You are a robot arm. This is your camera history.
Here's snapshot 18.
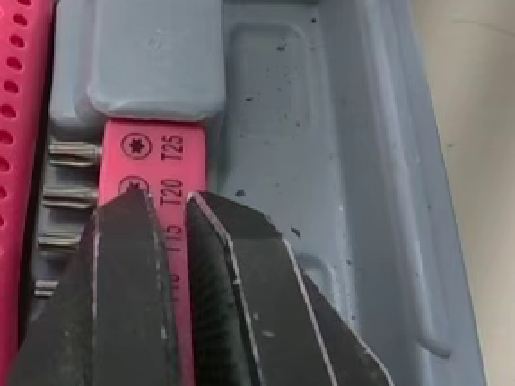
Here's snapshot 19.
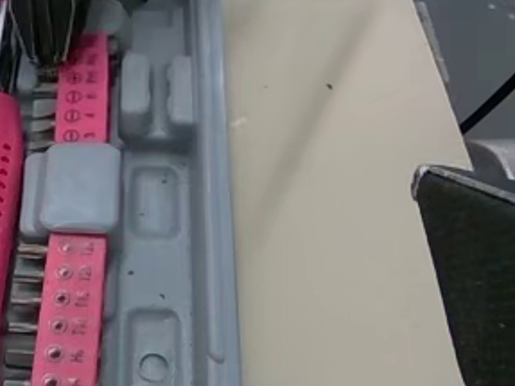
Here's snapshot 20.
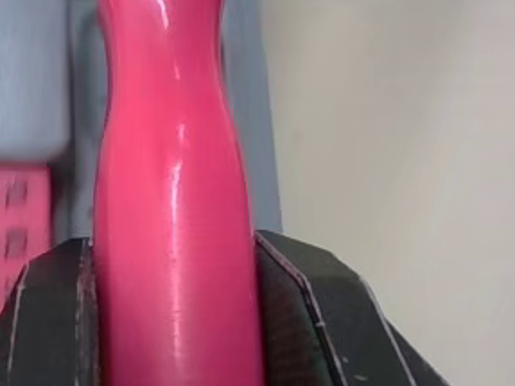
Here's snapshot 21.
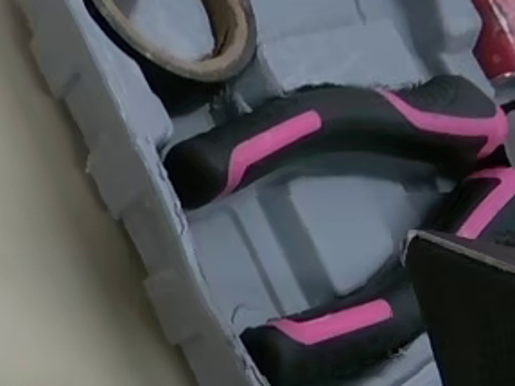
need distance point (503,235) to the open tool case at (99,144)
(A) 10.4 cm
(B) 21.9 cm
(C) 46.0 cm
A

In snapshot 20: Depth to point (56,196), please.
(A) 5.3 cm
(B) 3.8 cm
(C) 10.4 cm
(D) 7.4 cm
C

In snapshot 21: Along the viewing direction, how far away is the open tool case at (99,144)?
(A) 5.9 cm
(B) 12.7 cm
B

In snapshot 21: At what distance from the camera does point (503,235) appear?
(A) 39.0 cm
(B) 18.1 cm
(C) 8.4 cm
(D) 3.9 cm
B

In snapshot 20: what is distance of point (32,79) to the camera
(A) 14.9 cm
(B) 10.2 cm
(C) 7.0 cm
B

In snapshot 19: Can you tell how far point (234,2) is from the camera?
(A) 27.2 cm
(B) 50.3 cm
A

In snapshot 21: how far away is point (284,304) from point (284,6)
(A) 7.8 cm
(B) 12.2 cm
A

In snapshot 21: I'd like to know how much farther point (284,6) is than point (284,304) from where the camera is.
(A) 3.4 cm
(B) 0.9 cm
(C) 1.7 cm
A

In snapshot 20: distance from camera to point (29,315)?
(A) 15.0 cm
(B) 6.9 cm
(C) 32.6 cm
B

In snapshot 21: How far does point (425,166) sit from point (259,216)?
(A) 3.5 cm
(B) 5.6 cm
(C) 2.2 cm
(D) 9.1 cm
B

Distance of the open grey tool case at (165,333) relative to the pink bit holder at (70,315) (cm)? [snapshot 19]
2.5 cm

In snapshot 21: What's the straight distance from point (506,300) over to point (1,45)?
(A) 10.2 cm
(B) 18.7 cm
A

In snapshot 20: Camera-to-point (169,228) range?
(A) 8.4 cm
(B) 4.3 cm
A

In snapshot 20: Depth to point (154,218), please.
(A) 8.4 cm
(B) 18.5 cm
A

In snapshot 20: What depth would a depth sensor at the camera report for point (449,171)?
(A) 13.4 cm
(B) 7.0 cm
A

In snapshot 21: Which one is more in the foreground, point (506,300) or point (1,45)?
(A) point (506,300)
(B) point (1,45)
A

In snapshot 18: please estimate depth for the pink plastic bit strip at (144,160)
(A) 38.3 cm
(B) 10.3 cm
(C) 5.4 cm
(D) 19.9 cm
B

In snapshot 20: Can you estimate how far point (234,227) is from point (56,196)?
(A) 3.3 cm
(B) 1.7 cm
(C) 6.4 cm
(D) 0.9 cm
A

